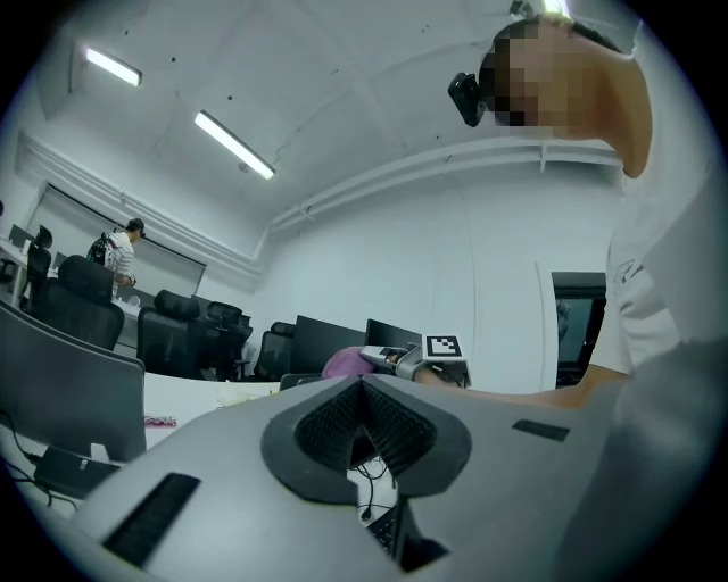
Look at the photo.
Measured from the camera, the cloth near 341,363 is 319 millimetres away.
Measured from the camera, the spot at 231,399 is 593 millimetres away.
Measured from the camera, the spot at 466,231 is 1428 millimetres away.
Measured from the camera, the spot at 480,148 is 1069 millimetres away.
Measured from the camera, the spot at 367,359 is 311 millimetres away.
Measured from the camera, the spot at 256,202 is 2925 millimetres away.
